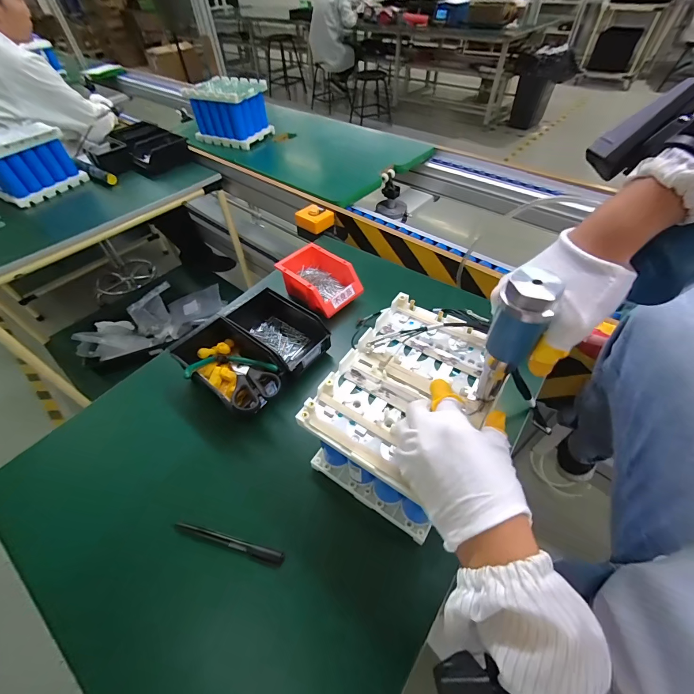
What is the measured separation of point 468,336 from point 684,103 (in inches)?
10.57

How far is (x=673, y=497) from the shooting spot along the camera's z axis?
0.396 metres

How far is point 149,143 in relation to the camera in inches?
53.23

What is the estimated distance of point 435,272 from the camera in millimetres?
819

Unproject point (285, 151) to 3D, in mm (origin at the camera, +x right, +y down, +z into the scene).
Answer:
(-266, -850, 1436)

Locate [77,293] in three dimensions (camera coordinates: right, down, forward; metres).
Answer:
(-1.746, -0.344, 2.135)

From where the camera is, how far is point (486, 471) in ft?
0.838

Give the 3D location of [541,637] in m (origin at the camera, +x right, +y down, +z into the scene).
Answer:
(0.116, 0.173, 0.197)

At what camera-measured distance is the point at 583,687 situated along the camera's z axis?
19.3 centimetres

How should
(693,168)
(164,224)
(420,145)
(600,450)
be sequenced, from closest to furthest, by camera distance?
(693,168) → (600,450) → (420,145) → (164,224)

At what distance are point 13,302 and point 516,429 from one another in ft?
8.660

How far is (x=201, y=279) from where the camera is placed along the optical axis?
6.576 ft

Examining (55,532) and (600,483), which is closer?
(55,532)

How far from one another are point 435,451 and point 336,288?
508 mm

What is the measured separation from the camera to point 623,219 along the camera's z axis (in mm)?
239

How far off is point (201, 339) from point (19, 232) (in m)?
1.152

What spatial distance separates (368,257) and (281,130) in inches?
38.73

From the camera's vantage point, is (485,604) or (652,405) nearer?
(485,604)

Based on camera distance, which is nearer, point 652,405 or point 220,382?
point 652,405

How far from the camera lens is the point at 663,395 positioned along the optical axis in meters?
0.413

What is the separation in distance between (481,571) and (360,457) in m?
0.140

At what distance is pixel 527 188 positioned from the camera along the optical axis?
1050 millimetres

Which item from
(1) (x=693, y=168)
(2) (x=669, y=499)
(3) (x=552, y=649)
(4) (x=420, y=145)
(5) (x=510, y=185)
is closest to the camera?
(3) (x=552, y=649)
